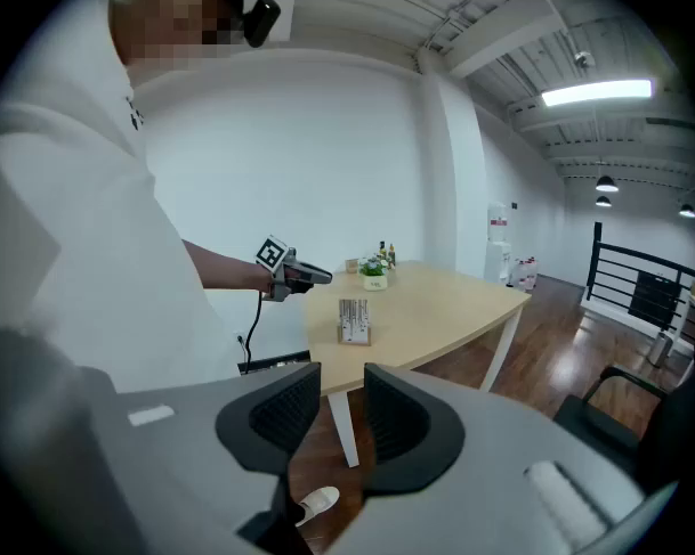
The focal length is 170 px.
card stand position in the image:
(354, 321)
